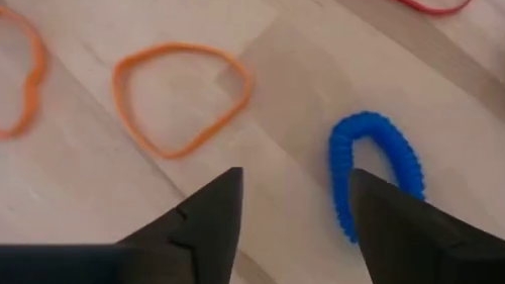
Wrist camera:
axial distance tip to the blue coil: 3.9 centimetres
the blue coil alignment move from the tool axis: right by 3.1 centimetres, up by 0.6 centimetres
